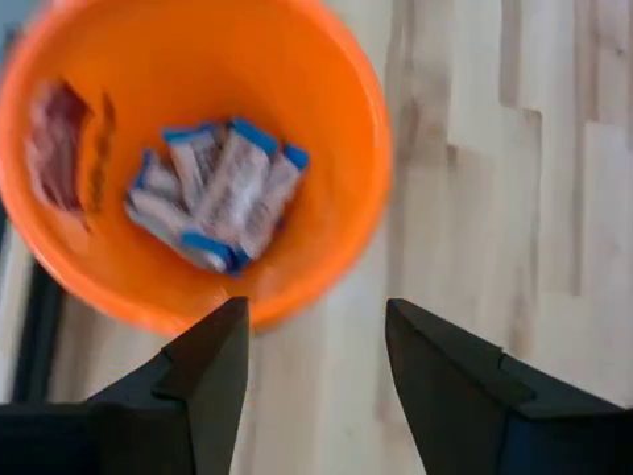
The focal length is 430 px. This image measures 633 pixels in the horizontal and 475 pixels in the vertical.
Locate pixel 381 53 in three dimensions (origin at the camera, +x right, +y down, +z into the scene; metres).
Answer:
(0.053, -0.151, 0.357)

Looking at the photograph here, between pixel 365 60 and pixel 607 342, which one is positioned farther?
pixel 607 342

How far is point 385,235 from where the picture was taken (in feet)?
1.116

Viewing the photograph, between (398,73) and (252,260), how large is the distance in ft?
0.672

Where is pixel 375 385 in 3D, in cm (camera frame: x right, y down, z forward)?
(4.3, 11.2, 32.5)

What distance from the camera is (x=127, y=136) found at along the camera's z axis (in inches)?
10.11

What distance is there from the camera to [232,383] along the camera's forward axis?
0.082m

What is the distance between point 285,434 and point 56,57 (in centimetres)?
27.0

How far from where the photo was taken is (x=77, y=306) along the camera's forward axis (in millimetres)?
277

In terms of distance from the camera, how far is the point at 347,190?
22.0 cm

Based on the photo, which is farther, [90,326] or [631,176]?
[631,176]

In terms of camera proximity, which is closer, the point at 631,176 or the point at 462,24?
the point at 462,24

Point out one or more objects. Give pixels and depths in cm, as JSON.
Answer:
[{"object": "red packet", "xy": [60, 139], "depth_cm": 19.3}]

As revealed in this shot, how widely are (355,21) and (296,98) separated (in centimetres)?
14.8

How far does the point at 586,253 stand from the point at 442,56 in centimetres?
21.0

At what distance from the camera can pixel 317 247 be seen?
0.215 metres

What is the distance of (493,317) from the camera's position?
1.169 ft

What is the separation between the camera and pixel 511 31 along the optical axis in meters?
0.391
